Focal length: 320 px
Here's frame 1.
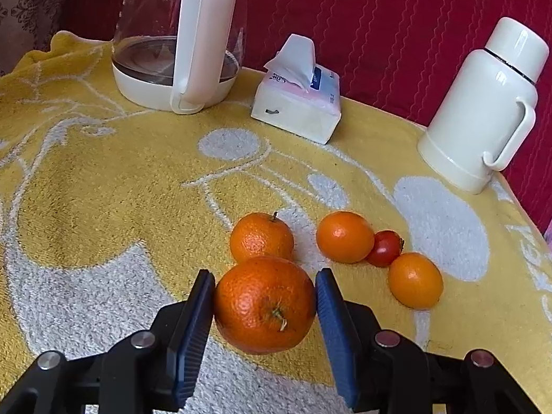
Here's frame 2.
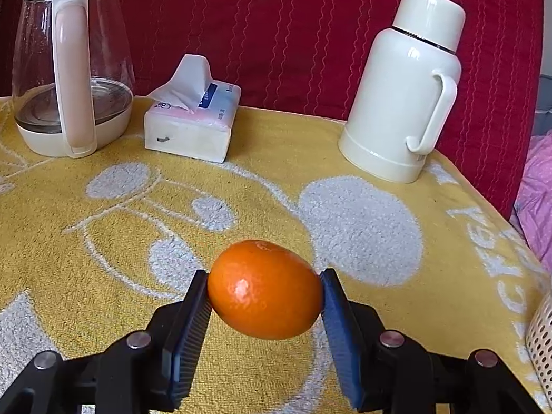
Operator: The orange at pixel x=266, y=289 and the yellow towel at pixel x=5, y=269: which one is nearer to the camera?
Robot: the orange
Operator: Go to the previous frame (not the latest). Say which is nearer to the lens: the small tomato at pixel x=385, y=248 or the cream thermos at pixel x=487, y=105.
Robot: the small tomato
